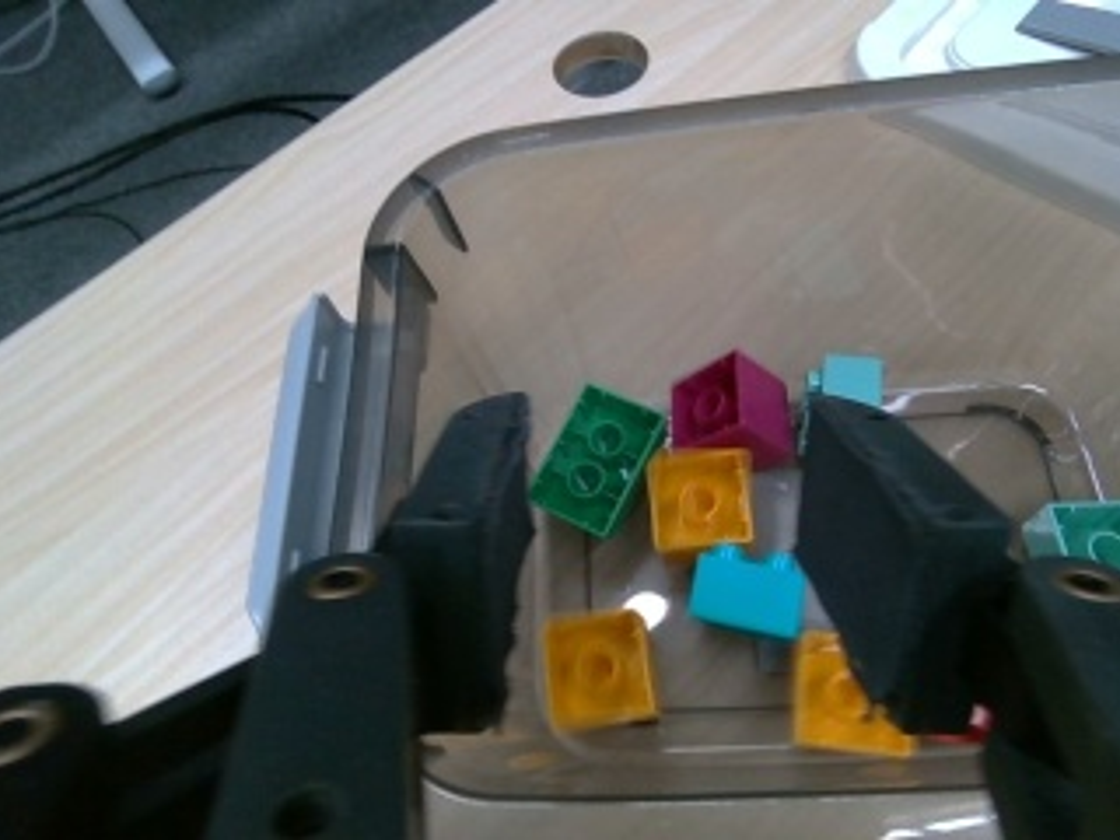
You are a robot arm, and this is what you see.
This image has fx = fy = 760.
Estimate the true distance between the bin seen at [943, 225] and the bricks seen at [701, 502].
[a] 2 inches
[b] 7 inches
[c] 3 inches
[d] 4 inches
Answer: [d] 4 inches
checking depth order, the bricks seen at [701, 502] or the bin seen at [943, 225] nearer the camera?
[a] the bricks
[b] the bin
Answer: [b] the bin
